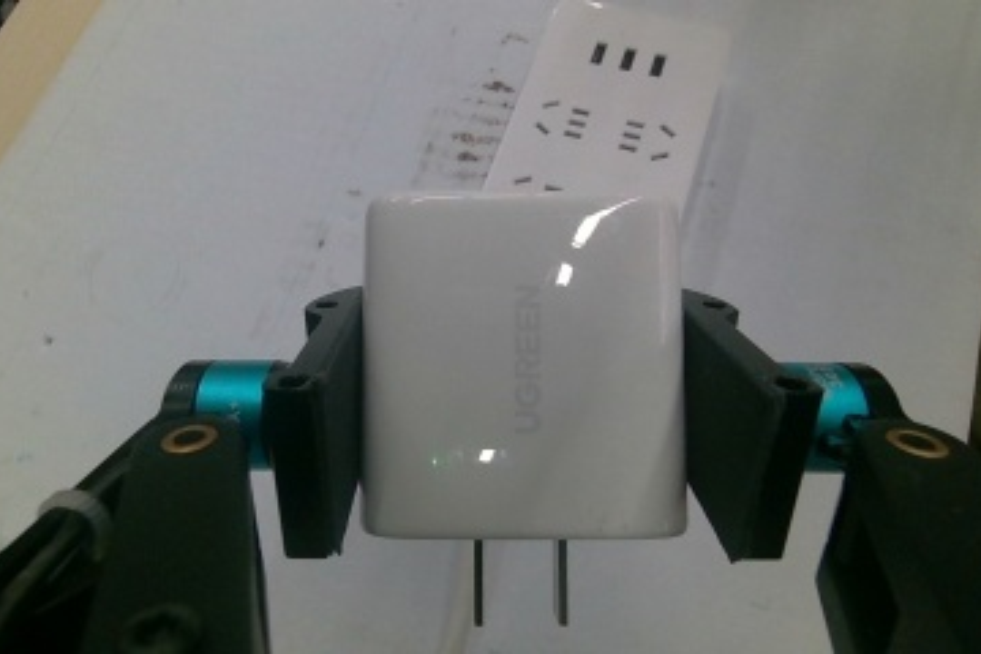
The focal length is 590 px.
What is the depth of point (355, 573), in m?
0.246
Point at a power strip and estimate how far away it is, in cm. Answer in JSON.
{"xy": [619, 94], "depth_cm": 27.1}
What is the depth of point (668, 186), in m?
0.254
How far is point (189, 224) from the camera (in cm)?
31.1
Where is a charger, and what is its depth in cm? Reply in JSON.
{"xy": [527, 396], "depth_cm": 9.2}
